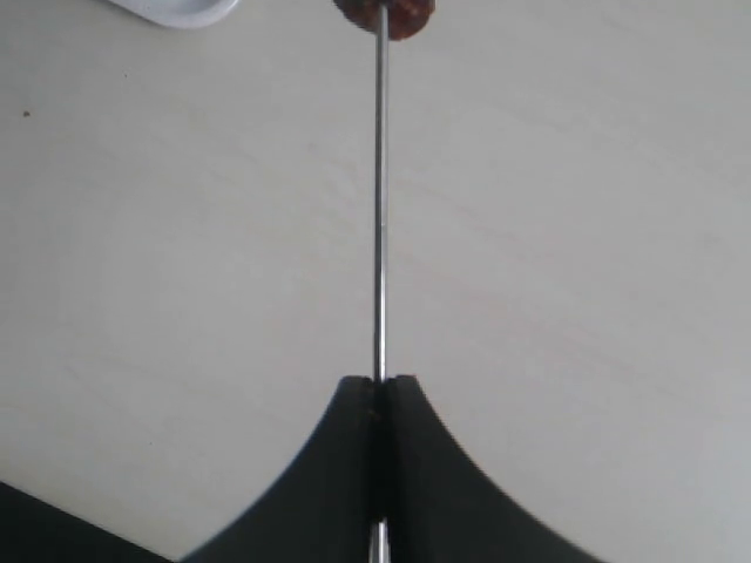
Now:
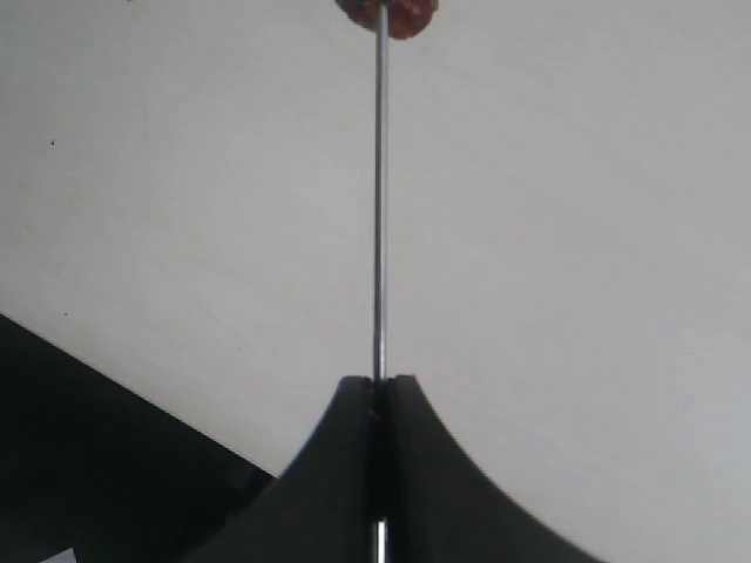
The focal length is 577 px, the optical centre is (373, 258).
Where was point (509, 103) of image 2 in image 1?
[391, 187]
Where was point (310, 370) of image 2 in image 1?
[224, 458]
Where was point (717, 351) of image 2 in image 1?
[600, 397]
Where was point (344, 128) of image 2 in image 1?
[241, 219]
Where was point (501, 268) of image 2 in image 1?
[400, 338]
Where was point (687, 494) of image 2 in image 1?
[593, 538]
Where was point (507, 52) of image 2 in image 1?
[384, 142]
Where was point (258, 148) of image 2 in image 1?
[159, 244]
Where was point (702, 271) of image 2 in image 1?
[577, 324]
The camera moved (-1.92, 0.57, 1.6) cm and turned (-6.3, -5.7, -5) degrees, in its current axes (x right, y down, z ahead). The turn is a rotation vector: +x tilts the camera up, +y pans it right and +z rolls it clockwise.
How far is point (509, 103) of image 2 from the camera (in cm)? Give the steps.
In image 1: (391, 187)
Lens distortion: small
Corrected for the turn = (391, 187) rotated by (6.3, 5.7, 5) degrees = (459, 125)
Shift in x = 459 - 509 = -50 px
Pixels from centre = 459 - 373 = 86 px
Depth = (focal length * move right - pixels from centre * move ahead) / shift = (577 * (-1.92) - 86 * 1.6) / (-50) = (-1107.84 - 137.6) / (-50) = -1245.44 / (-50) = 24.9 cm
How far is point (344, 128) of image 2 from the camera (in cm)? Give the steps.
In image 1: (241, 219)
Lens distortion: small
Corrected for the turn = (241, 219) rotated by (6.3, 5.7, 5) degrees = (305, 147)
Shift in x = 305 - 344 = -39 px
Pixels from centre = 305 - 373 = -68 px
Depth = (focal length * move right - pixels from centre * move ahead) / shift = (577 * (-1.92) - (-68) * 1.6) / (-39) = (-1107.84 - (-108.8)) / (-39) = -999.04 / (-39) = 25.6 cm
